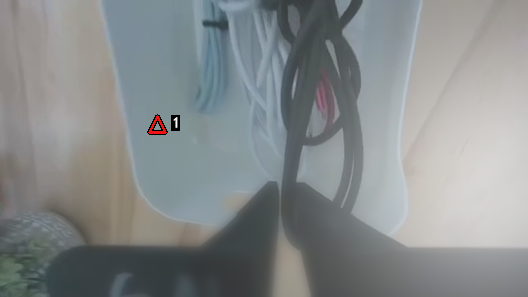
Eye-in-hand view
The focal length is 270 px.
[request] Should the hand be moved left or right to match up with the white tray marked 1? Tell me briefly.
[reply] For the white tray marked 1, it's left.
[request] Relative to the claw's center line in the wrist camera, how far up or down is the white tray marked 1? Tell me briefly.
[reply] Should be 1.8cm up.
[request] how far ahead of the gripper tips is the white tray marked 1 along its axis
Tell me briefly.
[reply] 5.2cm.
